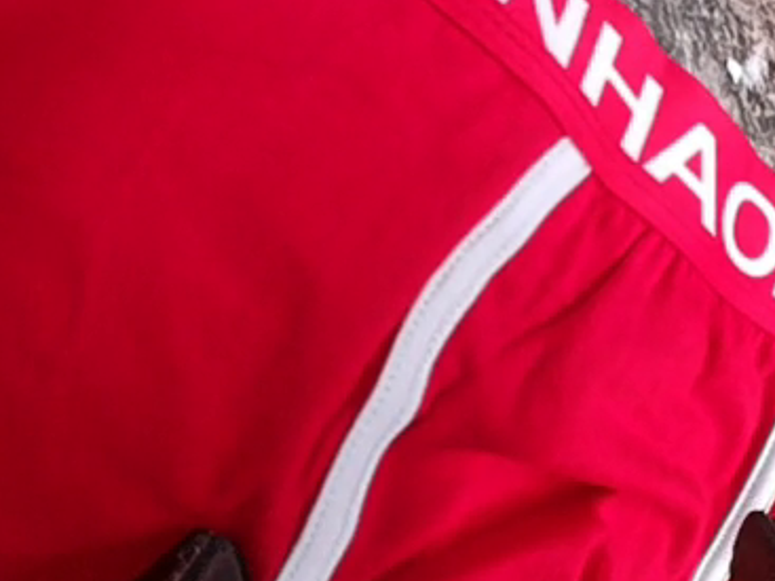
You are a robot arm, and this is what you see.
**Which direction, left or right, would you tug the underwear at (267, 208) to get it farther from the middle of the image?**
left

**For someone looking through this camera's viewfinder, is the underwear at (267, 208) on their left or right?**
left

